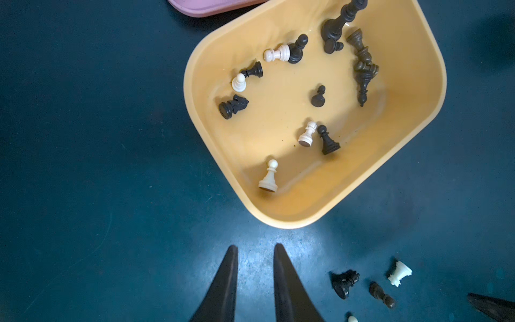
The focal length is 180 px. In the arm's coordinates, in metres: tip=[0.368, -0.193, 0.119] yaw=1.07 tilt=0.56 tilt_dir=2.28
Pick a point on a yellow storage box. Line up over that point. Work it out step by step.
Yellow storage box: pixel (293, 220)
Where the gripper would land: (234, 210)
Error right in the picture ≈ 0.041 m
Error up in the picture ≈ 0.004 m
Picture right, in the arm's axes = (cos(yaw), sin(yaw)) = (cos(1.07), sin(1.07)) = (0.480, 0.877)
Picture up, in the arm's axes = (-sin(yaw), cos(yaw)) = (-0.877, 0.480)
Move = error right * picture right + error up * picture up = 0.041 * (0.480, 0.877) + 0.004 * (-0.877, 0.480) = (0.016, 0.038) m
Target = tip + move = (0.368, -0.193) + (0.016, 0.038) = (0.384, -0.155) m
Length of the move = sqrt(0.016^2 + 0.038^2) = 0.041 m
Lined up to begin with (within 0.02 m)? 0.041 >= 0.02, so no
